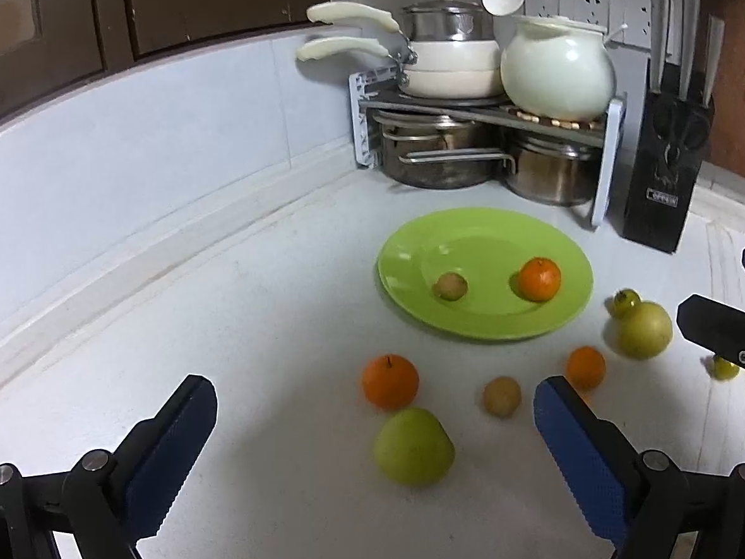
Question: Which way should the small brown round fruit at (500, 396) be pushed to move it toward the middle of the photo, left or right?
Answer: left

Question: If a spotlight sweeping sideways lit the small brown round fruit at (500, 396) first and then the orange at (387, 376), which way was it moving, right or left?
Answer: left

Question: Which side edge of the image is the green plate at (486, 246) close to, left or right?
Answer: right

